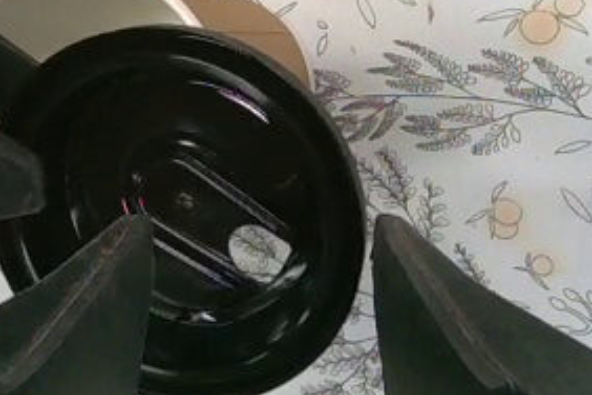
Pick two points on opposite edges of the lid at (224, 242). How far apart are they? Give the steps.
True span ≈ 8.9 cm
Edges: (29, 82), (335, 332)
Apparent span = √((335 − 29)² + (332 − 82)²) = 395 px
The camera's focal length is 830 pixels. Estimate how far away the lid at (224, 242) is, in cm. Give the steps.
Depth = focal length × true span ÷ apparent span = 830 × 8.9 ÷ 395 = 18.7 cm
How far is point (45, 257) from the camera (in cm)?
20.0
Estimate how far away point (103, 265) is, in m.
0.117
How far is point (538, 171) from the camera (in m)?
0.261
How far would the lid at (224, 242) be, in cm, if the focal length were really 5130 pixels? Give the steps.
Depth = focal length × true span ÷ apparent span = 5130 × 8.9 ÷ 395 = 115.6 cm
